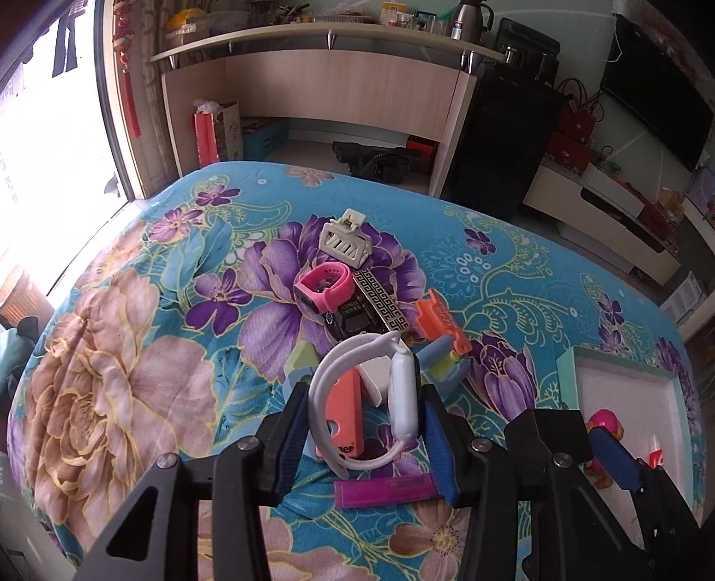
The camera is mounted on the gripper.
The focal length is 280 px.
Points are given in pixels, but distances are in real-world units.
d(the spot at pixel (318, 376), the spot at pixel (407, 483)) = 11.5 cm.
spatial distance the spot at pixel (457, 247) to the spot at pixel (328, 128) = 150.7 cm.
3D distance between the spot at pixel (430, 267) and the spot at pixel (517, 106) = 106.0 cm.
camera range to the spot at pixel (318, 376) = 11.4 cm.
